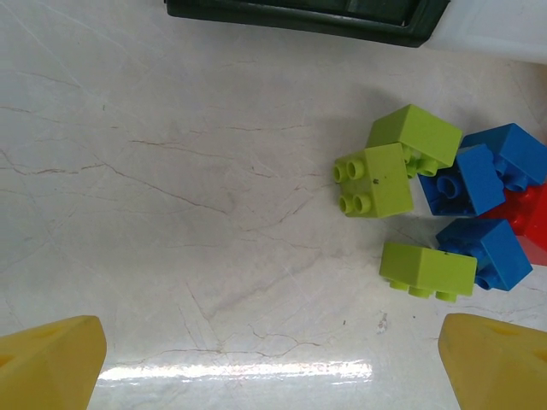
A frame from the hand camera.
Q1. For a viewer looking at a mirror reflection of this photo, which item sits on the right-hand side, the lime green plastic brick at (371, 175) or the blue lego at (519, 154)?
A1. The lime green plastic brick.

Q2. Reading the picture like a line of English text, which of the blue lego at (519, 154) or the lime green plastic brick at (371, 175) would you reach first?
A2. The lime green plastic brick.

